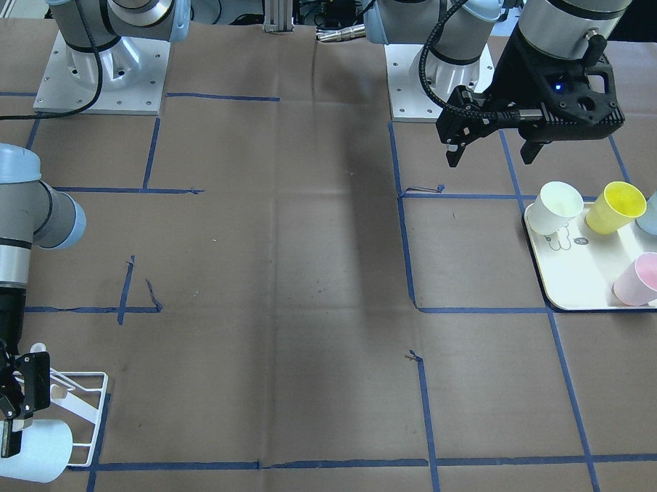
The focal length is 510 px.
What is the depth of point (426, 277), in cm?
89.7
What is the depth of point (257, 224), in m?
0.936
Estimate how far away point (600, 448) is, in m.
0.769
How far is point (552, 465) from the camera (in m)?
0.757
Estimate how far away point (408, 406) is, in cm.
78.6
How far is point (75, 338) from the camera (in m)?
0.813
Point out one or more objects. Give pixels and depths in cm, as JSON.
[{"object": "yellow cup", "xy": [618, 204], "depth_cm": 93.7}, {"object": "pink cup", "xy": [653, 276], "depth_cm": 87.3}]
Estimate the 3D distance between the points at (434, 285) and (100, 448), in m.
0.589
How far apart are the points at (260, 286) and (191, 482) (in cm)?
31.5
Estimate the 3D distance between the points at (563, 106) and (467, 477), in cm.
56.5
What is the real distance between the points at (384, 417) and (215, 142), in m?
0.617
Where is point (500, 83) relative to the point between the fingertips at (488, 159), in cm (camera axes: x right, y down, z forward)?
-2.6, -5.6, -11.1
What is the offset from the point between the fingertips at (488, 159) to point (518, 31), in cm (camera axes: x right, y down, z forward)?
-2.4, -9.1, -14.7
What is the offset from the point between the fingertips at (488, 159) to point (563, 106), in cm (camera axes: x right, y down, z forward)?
0.0, -1.6, -18.1
